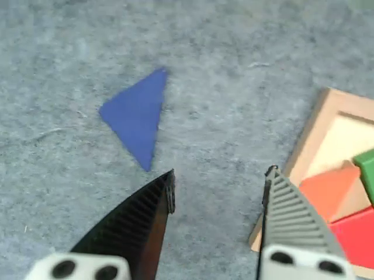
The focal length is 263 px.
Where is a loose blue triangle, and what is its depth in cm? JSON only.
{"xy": [137, 117], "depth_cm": 14.9}
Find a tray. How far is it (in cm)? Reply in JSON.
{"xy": [316, 137], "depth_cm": 15.2}
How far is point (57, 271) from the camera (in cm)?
7.1
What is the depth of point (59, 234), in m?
0.199
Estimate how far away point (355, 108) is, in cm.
14.3
